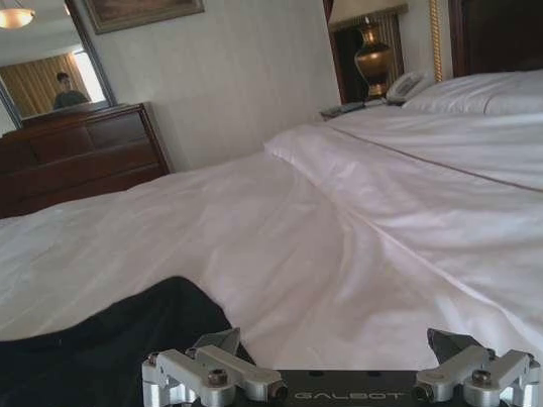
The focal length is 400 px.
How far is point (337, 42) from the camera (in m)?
3.196
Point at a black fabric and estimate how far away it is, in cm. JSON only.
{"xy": [77, 369], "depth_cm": 44.6}
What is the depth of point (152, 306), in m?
0.503
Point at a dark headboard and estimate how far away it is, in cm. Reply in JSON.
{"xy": [499, 35], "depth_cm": 155.1}
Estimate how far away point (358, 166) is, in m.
0.824
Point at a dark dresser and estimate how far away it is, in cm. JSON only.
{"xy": [80, 156], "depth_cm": 264.9}
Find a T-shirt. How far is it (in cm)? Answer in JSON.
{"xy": [71, 98], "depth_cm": 288.7}
